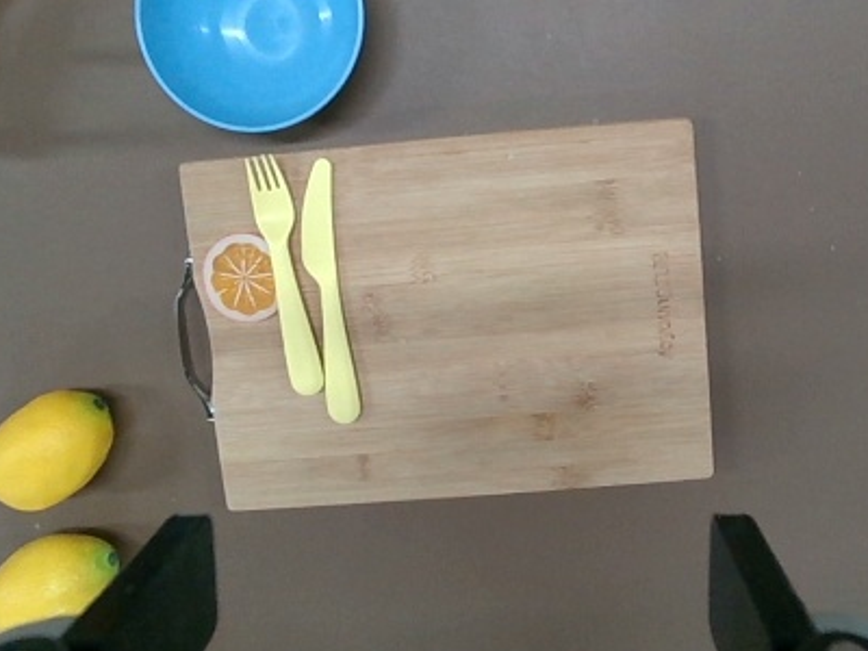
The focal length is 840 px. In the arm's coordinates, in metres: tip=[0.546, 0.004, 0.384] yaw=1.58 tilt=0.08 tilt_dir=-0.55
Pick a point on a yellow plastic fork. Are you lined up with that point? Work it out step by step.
Yellow plastic fork: pixel (272, 196)
Spot straight below the gripper: (525, 221)
Error right in the picture ≈ -0.161 m
Error up in the picture ≈ 0.020 m
Picture right, in the arm's axes = (cos(yaw), sin(yaw)) = (cos(1.58), sin(1.58)) = (-0.009, 1.000)
Picture up, in the arm's axes = (-sin(yaw), cos(yaw)) = (-1.000, -0.009)
Move = error right * picture right + error up * picture up = -0.161 * (-0.009, 1.000) + 0.020 * (-1.000, -0.009) = (-0.019, -0.161) m
Target = tip + move = (0.546, 0.004) + (-0.019, -0.161) = (0.527, -0.157) m
Distance to move = sqrt((-0.019)^2 + (-0.161)^2) = 0.162 m
Lined up (within 0.02 m)? 0.162 >= 0.02, so no
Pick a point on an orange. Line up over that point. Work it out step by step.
Orange: pixel (237, 272)
Spot straight below the gripper: (525, 221)
Error right in the picture ≈ -0.187 m
Error up in the picture ≈ -0.028 m
Picture right, in the arm's axes = (cos(yaw), sin(yaw)) = (cos(1.58), sin(1.58)) = (-0.009, 1.000)
Picture up, in the arm's axes = (-sin(yaw), cos(yaw)) = (-1.000, -0.009)
Move = error right * picture right + error up * picture up = -0.187 * (-0.009, 1.000) + (-0.028) * (-1.000, -0.009) = (0.030, -0.187) m
Target = tip + move = (0.546, 0.004) + (0.030, -0.187) = (0.576, -0.183) m
Distance to move = sqrt(0.030^2 + (-0.187)^2) = 0.189 m
Already lined up (within 0.02 m)? 0.189 >= 0.02, so no
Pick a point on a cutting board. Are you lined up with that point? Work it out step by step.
Cutting board: pixel (521, 270)
Spot straight below the gripper: (525, 221)
Error right in the picture ≈ -0.003 m
Error up in the picture ≈ -0.031 m
Picture right, in the arm's axes = (cos(yaw), sin(yaw)) = (cos(1.58), sin(1.58)) = (-0.009, 1.000)
Picture up, in the arm's axes = (-sin(yaw), cos(yaw)) = (-1.000, -0.009)
Move = error right * picture right + error up * picture up = -0.003 * (-0.009, 1.000) + (-0.031) * (-1.000, -0.009) = (0.031, -0.003) m
Target = tip + move = (0.546, 0.004) + (0.031, -0.003) = (0.577, 0.001) m
Distance to move = sqrt(0.031^2 + (-0.003)^2) = 0.031 m
Lined up (within 0.02 m)? 0.031 >= 0.02, so no
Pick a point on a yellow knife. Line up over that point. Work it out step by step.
Yellow knife: pixel (320, 226)
Spot straight below the gripper: (525, 221)
Error right in the picture ≈ -0.132 m
Error up in the picture ≈ 0.000 m
Picture right, in the arm's axes = (cos(yaw), sin(yaw)) = (cos(1.58), sin(1.58)) = (-0.009, 1.000)
Picture up, in the arm's axes = (-sin(yaw), cos(yaw)) = (-1.000, -0.009)
Move = error right * picture right + error up * picture up = -0.132 * (-0.009, 1.000) + 0.000 * (-1.000, -0.009) = (0.001, -0.132) m
Target = tip + move = (0.546, 0.004) + (0.001, -0.132) = (0.547, -0.128) m
Distance to move = sqrt(0.001^2 + (-0.132)^2) = 0.132 m
Already lined up (within 0.02 m)? 0.132 >= 0.02, so no
